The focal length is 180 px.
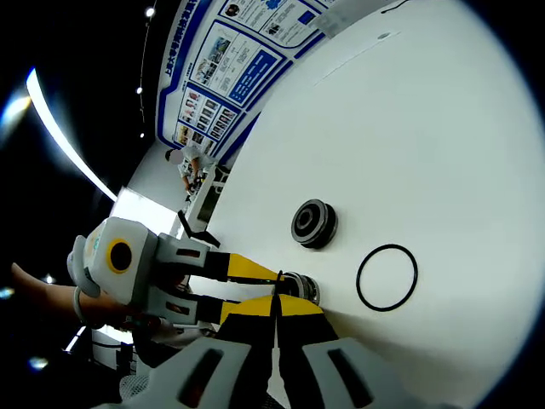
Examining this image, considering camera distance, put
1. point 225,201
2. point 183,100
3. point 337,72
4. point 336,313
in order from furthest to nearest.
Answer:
point 183,100 → point 225,201 → point 337,72 → point 336,313

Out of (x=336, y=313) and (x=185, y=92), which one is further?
(x=185, y=92)

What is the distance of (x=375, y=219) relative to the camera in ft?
0.387

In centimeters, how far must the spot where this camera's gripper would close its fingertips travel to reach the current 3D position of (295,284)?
1.4

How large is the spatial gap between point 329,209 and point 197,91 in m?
3.054

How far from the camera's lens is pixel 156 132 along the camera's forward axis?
3298mm

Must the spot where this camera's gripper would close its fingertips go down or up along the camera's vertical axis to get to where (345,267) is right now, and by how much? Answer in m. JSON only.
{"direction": "up", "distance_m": 0.020}

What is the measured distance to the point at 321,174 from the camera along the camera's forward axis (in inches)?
7.80

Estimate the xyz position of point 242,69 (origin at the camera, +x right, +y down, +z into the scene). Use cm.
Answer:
(-43.1, -182.1, 176.5)

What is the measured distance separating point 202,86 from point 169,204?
2638mm

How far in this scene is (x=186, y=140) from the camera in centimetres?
340.1

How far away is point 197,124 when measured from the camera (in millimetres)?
2915

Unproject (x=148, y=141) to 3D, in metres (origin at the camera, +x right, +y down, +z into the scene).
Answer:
(-3.123, -1.704, 3.388)

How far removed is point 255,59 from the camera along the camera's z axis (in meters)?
1.601

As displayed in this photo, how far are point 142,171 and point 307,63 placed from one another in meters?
4.273

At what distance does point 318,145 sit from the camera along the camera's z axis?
231mm

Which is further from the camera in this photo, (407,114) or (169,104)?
(169,104)

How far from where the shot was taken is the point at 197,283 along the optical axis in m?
0.444

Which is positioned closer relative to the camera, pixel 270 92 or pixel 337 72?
pixel 337 72

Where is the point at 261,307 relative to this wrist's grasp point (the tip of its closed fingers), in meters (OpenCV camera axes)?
(-0.012, -0.009, -0.037)

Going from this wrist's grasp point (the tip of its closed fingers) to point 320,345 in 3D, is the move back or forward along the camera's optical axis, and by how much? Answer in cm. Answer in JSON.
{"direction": "back", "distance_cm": 7.4}

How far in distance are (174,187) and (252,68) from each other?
3082 mm

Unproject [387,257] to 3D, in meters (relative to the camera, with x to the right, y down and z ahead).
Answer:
(0.072, 0.030, 0.097)

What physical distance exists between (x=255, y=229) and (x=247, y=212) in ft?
0.233

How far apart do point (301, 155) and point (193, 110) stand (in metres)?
3.239

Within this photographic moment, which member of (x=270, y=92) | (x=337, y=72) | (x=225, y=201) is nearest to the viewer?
(x=337, y=72)

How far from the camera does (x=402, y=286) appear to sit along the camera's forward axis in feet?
0.263
